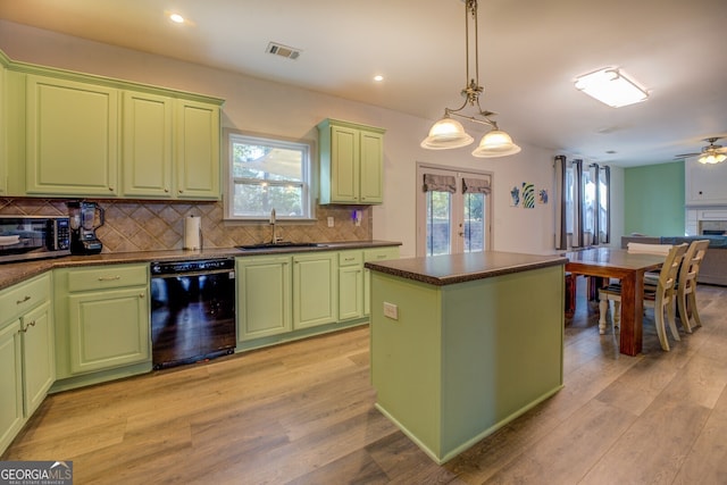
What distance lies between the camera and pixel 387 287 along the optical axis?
6.42ft

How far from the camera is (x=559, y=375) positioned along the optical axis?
7.74 feet

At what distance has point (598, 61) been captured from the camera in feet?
10.4

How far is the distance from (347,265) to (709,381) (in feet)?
10.1

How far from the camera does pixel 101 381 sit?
2.50 m

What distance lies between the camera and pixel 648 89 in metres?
3.78

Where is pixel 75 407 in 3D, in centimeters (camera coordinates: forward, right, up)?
(218, -190, -109)

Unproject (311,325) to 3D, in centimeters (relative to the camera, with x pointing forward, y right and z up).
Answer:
(340, -53, -86)

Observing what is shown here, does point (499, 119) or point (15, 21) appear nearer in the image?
point (15, 21)

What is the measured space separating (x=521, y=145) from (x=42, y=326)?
7091 mm

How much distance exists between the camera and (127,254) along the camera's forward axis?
273 centimetres

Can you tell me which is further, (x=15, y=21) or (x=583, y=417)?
(x=15, y=21)

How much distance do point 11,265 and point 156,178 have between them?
1104 millimetres

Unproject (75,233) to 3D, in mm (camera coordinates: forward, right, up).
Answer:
(2648, -2312, 73)

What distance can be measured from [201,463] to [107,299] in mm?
1489

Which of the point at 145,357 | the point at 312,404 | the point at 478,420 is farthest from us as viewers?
the point at 145,357

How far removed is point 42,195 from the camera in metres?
2.47

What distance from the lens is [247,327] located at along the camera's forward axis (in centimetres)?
303

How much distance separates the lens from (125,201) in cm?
296

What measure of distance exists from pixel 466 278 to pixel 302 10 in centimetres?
225

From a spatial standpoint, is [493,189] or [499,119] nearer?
[499,119]

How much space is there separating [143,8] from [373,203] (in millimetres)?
2717

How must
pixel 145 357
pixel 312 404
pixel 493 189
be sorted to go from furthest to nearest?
1. pixel 493 189
2. pixel 145 357
3. pixel 312 404
